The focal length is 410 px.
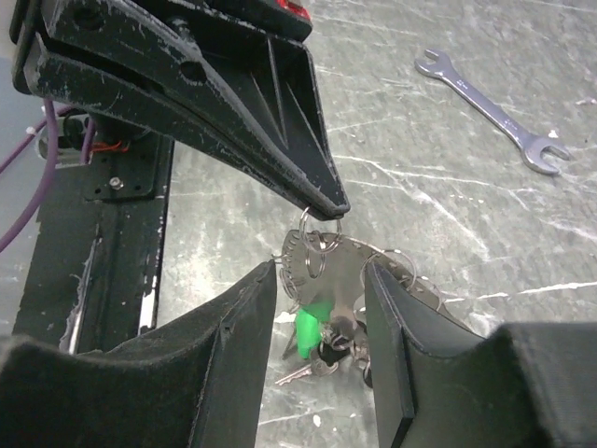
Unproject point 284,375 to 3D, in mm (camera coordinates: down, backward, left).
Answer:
(126, -339, 11)

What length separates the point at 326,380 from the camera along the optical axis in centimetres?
33.3

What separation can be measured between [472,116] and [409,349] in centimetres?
45.8

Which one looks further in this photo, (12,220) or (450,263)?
(12,220)

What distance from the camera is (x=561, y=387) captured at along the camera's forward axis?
29 millimetres

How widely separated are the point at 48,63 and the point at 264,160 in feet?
0.25

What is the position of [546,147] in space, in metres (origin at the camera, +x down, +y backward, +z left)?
(-0.085, -0.426, -0.277)

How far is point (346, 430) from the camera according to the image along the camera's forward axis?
0.31m

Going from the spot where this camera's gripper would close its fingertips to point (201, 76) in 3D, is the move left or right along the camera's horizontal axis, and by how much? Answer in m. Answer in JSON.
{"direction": "left", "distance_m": 0.042}

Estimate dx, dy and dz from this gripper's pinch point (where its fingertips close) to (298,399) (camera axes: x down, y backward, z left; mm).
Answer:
(124, -180, 8)

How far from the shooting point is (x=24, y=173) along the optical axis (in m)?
0.46

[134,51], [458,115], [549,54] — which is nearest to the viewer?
[134,51]

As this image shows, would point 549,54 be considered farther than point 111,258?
Yes

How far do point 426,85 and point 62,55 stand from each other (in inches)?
17.36

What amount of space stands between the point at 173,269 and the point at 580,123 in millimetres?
481

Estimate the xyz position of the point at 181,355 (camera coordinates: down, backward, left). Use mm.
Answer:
(22, -69, 19)

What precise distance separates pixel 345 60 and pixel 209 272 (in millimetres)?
323

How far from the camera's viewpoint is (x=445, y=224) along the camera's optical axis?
395 mm

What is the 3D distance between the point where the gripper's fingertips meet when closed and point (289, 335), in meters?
0.22

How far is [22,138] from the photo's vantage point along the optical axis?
1.586ft

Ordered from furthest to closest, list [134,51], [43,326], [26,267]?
[26,267] > [43,326] > [134,51]

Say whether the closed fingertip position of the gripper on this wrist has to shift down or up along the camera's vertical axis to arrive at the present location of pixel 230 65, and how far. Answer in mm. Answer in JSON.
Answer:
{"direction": "up", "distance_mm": 84}

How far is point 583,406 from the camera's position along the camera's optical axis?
0.03 meters

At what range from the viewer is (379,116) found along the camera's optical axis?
1.540ft

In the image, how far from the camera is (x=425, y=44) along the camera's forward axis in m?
0.53

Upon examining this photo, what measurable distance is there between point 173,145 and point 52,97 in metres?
0.33
